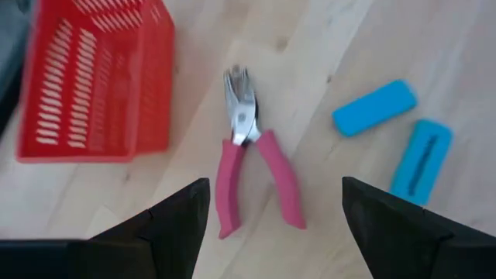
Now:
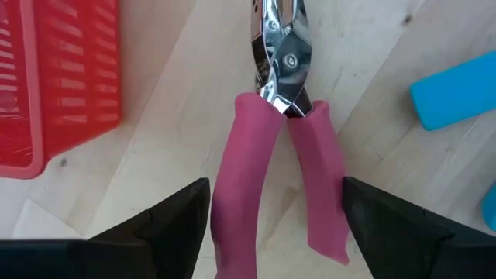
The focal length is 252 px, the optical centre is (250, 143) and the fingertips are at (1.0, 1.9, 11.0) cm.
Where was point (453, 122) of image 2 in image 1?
[364, 129]
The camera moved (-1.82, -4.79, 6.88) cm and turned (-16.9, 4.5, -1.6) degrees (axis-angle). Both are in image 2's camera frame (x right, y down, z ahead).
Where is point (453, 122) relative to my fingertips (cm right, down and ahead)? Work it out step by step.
Match in image 1: (364, 129)
Lens distortion: small
Without the rotation = (364, 129) rotated by (16.9, -4.5, 1.6) degrees = (348, 56)
Shift in x = 348 - 453 = -105 px
Pixels from centre = 348 - 250 = 98 px
Depth = (focal length × move right - pixels from centre × move ahead) / shift = (252 × (-1.82) - 98 × 6.88) / (-105) = (-458.64 - 674.24) / (-105) = -1132.88 / (-105) = 10.8 cm
Right of the camera ≈ 8.9 cm
Down from the camera ≈ -0.9 cm
Offset = (right, down, depth) - fingertips = (8.9, -0.9, 10.8) - (1.0, 1.9, 11.0) = (7.9, -2.8, -0.2) cm
Would the fingertips close on that exact spot? no
